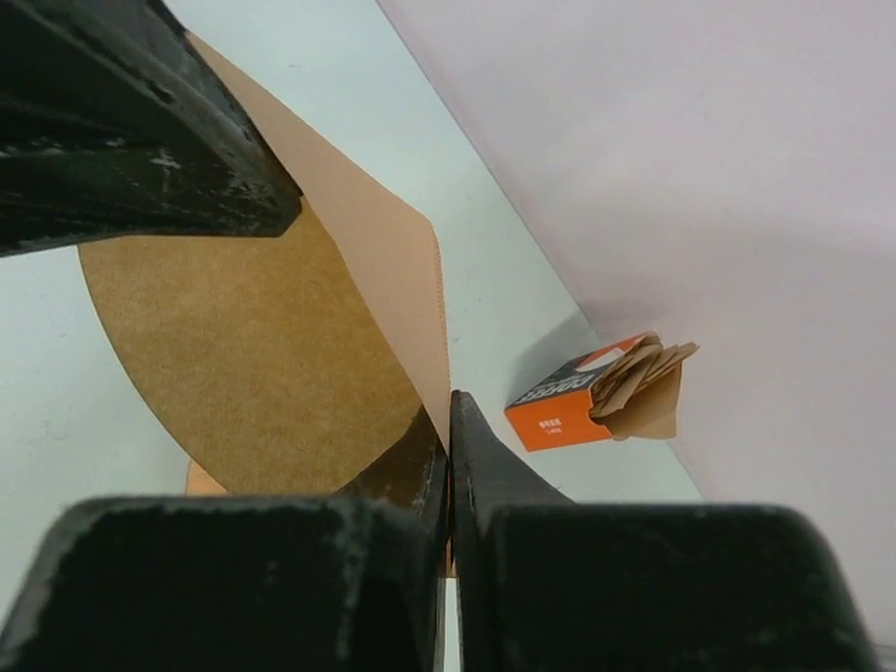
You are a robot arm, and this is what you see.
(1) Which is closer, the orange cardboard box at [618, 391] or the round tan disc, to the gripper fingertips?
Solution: The round tan disc.
